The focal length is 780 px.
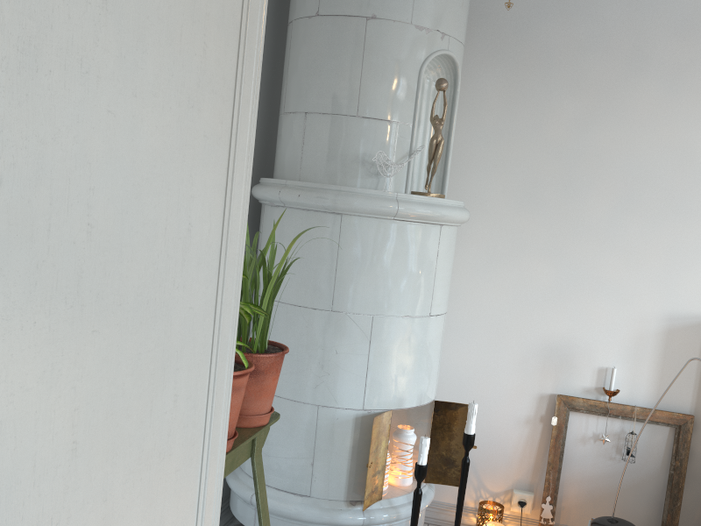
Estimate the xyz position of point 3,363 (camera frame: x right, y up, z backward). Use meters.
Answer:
(-0.23, -0.07, -0.54)

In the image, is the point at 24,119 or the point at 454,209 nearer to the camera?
the point at 24,119

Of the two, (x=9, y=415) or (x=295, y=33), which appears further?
(x=295, y=33)

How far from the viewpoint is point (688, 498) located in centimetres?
299

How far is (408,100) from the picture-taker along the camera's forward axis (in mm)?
2520

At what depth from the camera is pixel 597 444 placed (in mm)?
3061

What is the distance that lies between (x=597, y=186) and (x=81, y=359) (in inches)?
106

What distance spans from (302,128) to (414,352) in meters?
0.83

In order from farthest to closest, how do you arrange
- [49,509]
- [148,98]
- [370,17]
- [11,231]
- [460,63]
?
[460,63] → [370,17] → [148,98] → [49,509] → [11,231]

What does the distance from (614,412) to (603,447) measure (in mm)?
163

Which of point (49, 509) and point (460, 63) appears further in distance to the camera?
point (460, 63)

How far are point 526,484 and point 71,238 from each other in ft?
9.41

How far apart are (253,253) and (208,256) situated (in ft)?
2.91

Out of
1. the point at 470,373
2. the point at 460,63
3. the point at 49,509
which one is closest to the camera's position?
the point at 49,509

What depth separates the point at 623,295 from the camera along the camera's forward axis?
3010mm

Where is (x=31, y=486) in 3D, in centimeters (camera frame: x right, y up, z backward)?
(-24, -17, -58)

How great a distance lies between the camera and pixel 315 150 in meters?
2.55

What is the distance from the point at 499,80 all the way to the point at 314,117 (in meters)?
0.92

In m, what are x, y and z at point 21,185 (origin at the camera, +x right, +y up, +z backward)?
(-0.22, 0.05, -0.53)

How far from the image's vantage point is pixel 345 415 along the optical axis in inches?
99.3

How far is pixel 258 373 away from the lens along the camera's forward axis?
1715mm

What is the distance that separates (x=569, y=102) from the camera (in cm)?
303

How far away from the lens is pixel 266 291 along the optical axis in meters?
1.71
